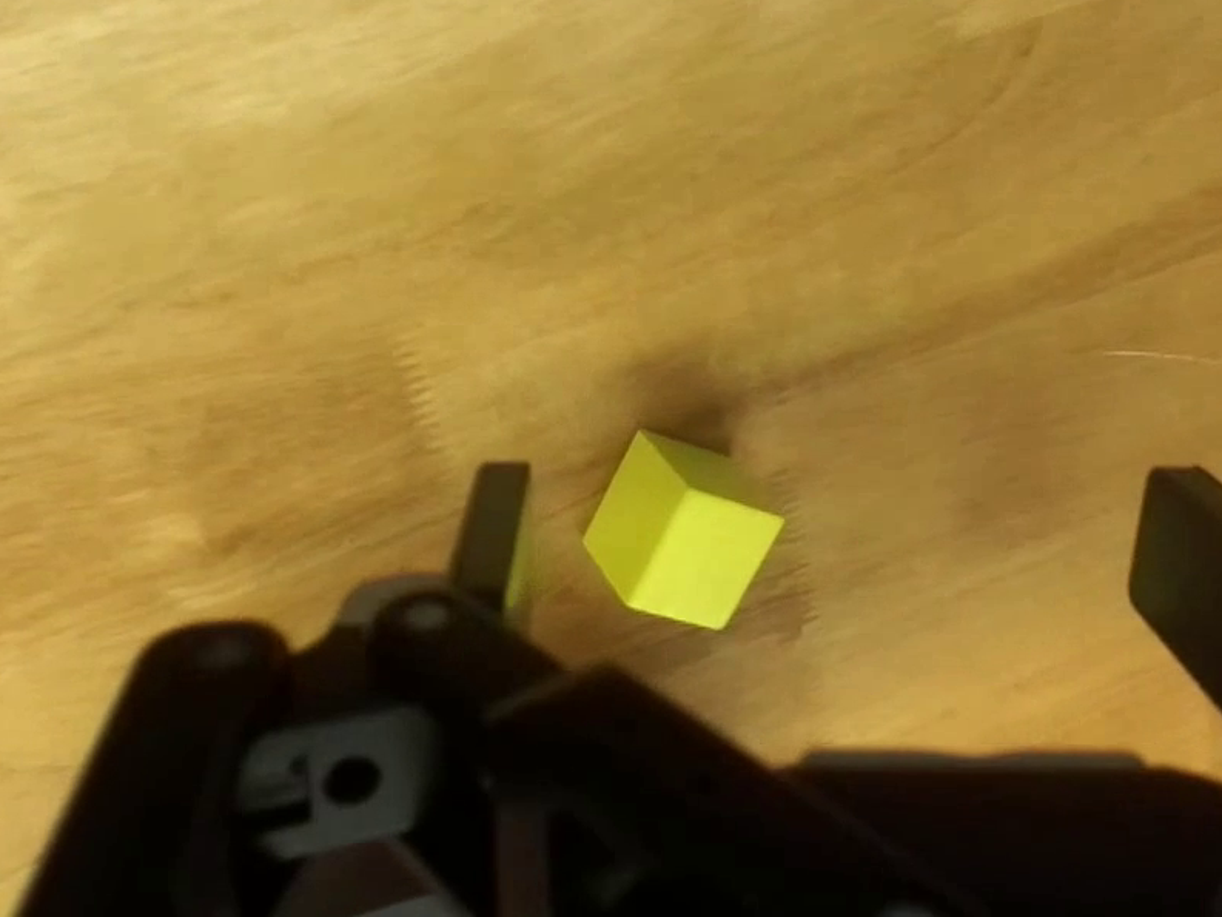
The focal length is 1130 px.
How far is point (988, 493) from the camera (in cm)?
32.0
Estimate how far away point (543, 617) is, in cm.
29.8
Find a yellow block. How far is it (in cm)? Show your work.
Pixel: (683, 529)
Edge pixels: (638, 608), (722, 457)
Size in the image = √((722 - 638)² + (608 - 457)²) = 173 px
Real size ≈ 4.3 cm
Depth = focal length × real size / size in the image = 1130 × 4.3 / 173 = 28.1 cm
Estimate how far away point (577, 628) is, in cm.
30.3
